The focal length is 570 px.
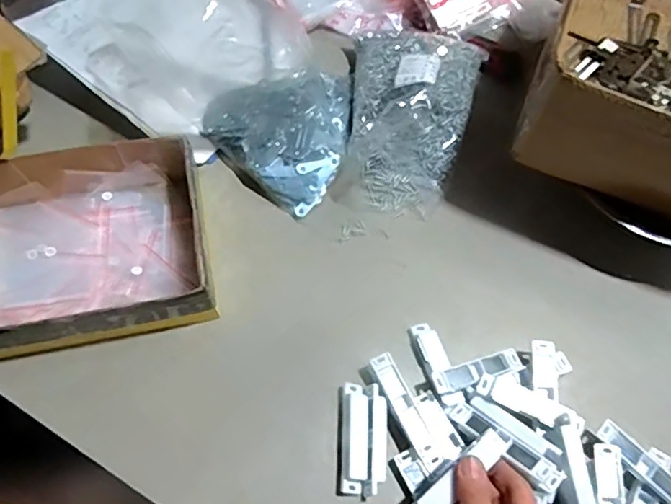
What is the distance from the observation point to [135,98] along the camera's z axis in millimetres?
638

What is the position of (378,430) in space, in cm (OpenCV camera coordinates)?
(3.8, 15.9, 50.9)

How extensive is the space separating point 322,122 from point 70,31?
0.305 m

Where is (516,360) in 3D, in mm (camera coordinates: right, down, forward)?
(172, 103, 545)

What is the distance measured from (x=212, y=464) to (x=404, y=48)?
47.7 centimetres

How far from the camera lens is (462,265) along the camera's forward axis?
0.602 m

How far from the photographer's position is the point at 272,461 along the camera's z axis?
533mm

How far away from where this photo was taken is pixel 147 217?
600mm

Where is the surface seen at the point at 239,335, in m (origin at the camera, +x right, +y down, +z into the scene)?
(-0.097, 0.085, 0.576)

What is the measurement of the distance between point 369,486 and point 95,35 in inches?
22.16

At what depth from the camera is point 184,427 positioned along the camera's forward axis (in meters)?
0.551

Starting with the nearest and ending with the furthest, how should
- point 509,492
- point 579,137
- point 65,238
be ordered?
point 509,492
point 579,137
point 65,238

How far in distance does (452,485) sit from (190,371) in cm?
27.0

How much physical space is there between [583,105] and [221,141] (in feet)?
1.209

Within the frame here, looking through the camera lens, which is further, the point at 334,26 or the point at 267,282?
the point at 334,26

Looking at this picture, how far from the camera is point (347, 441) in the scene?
50.6 centimetres

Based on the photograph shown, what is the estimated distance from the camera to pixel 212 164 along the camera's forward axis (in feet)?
2.123

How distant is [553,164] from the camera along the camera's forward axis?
543 millimetres

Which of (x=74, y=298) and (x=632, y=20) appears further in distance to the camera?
(x=632, y=20)

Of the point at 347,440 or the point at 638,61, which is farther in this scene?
the point at 638,61

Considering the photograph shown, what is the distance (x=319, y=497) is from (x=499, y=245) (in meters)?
0.313

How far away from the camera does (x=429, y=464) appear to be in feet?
1.630

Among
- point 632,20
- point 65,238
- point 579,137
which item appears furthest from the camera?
point 632,20
